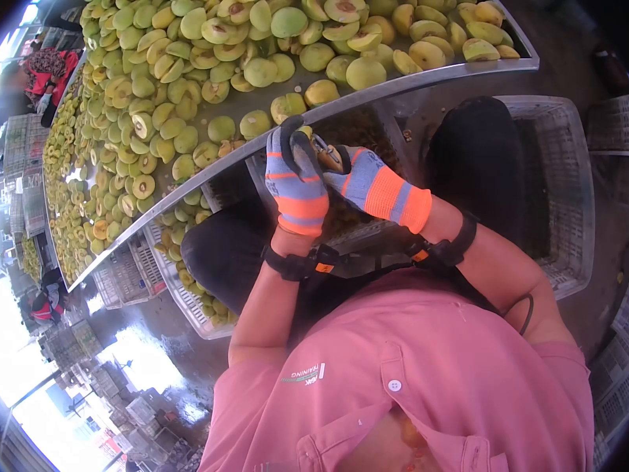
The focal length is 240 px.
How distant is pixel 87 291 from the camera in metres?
1.918

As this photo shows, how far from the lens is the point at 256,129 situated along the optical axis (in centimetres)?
37.5

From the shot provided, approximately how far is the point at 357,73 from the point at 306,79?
0.331ft

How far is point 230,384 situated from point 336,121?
0.707 m

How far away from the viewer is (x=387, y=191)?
0.249 m

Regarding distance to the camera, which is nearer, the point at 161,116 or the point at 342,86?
the point at 342,86

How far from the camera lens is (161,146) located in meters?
0.421

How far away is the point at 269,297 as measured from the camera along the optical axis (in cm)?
32.9

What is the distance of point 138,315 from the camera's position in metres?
1.467

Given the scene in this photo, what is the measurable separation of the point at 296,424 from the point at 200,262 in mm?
289

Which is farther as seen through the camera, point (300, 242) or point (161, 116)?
point (161, 116)

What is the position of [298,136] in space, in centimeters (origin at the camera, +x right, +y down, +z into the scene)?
(-1.7, -11.0, 25.2)

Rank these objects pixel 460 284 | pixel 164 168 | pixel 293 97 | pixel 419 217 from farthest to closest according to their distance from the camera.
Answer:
pixel 164 168 > pixel 293 97 > pixel 460 284 > pixel 419 217

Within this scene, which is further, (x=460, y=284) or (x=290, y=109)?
(x=290, y=109)

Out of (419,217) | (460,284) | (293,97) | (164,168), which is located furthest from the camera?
(164,168)

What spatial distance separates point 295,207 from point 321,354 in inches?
6.87

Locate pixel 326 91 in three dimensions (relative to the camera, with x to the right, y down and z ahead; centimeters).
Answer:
(2.0, -22.4, 32.6)

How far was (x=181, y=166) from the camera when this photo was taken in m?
0.437

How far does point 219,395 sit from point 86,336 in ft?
13.001

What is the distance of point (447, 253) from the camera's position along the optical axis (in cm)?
25.4

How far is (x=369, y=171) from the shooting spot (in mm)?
258

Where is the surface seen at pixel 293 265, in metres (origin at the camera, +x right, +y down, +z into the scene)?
(-0.028, 0.039, 0.315)

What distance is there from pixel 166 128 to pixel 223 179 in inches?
10.43
